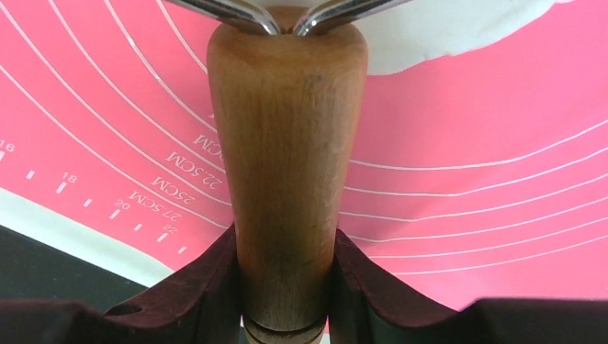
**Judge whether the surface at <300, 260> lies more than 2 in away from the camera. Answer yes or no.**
yes

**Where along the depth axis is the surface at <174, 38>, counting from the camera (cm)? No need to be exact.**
roughly 10 cm

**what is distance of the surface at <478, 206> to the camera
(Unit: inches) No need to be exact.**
roughly 6 in

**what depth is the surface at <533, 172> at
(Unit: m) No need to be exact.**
roughly 0.13 m

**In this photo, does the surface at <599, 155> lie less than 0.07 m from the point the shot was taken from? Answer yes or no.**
no

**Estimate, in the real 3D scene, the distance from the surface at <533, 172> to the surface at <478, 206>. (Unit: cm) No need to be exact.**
roughly 2 cm

